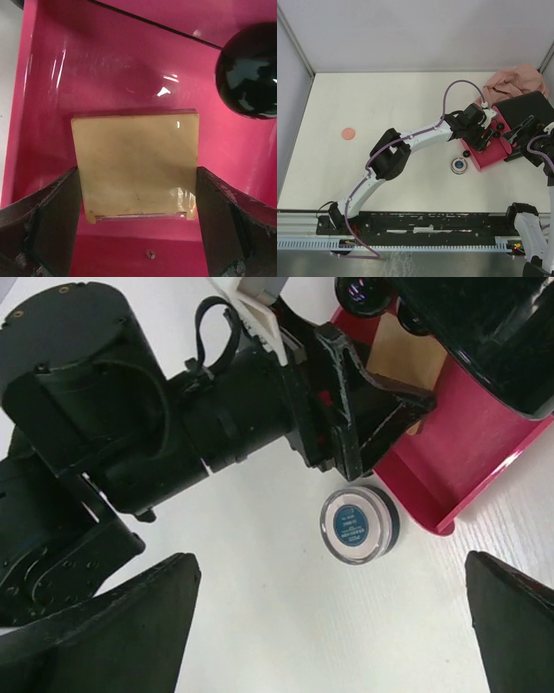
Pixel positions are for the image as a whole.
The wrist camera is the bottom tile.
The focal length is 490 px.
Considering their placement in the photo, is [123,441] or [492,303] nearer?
[492,303]

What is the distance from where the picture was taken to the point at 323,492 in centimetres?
44.0

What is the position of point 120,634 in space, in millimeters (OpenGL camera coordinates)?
(-30, -29, -97)

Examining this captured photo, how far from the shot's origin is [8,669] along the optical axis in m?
0.067

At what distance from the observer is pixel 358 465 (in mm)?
295

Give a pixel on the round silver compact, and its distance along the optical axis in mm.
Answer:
(361, 522), 386 mm

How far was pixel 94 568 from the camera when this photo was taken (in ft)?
0.858

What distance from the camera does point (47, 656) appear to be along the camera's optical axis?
7.6 cm

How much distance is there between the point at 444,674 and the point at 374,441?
0.206 metres

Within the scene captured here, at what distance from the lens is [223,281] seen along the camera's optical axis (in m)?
0.224

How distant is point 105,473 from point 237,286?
4.42 inches

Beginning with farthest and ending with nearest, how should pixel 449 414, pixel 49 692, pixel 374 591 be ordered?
pixel 374 591 → pixel 449 414 → pixel 49 692

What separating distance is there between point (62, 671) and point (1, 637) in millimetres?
16

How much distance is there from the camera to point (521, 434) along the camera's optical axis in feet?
1.025

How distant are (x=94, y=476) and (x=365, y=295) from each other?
15.7 centimetres

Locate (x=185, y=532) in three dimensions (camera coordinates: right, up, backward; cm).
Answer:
(-10.5, -5.6, -58.5)

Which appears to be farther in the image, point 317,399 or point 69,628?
point 317,399

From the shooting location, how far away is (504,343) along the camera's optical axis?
0.513ft
